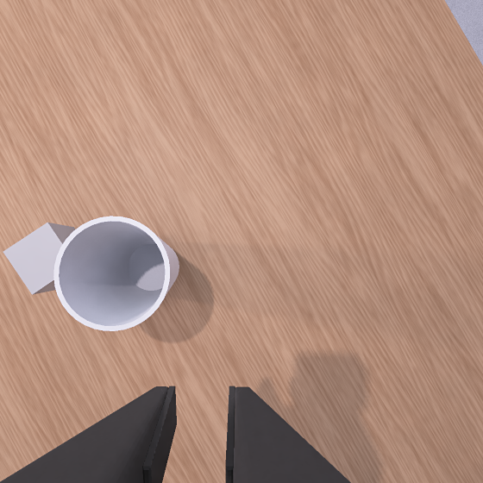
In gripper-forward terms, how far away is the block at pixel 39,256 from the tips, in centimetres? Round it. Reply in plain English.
Measured along the approach axis, the fingertips are short of the block at pixel 39,256 by 16 centimetres.
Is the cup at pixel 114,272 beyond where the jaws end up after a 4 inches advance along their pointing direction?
yes
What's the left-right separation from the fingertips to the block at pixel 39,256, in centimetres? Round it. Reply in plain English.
The horizontal offset in the image from the tool tip to the block at pixel 39,256 is 15 centimetres left.
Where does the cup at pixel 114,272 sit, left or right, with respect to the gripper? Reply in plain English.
Relative to my fingers, the cup at pixel 114,272 is on my left.
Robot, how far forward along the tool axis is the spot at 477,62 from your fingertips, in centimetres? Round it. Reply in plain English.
For the fingertips to be even with the spot at 477,62, the arm must advance 26 centimetres.
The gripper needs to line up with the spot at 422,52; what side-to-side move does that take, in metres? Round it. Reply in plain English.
Relative to the jaws, the side-to-side position of the spot at 422,52 is 0.19 metres right.
